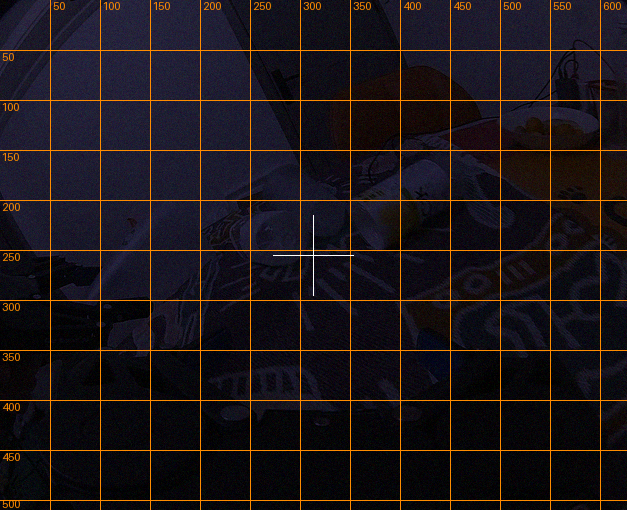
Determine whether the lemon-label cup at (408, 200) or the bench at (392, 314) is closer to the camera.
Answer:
the bench
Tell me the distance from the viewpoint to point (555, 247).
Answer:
approx. 194 millimeters
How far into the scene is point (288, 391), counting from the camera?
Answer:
approx. 216 millimeters
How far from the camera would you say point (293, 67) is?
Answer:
approx. 1459 millimeters
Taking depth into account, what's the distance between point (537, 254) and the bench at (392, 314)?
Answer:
approx. 143 millimeters
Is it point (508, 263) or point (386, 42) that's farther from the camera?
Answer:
point (386, 42)
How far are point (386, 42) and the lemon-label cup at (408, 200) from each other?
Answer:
approx. 1740 millimeters
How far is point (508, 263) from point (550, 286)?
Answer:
approx. 48 millimeters
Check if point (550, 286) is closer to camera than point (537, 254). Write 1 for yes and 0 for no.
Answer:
1
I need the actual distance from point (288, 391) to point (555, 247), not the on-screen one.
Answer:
approx. 256 millimeters
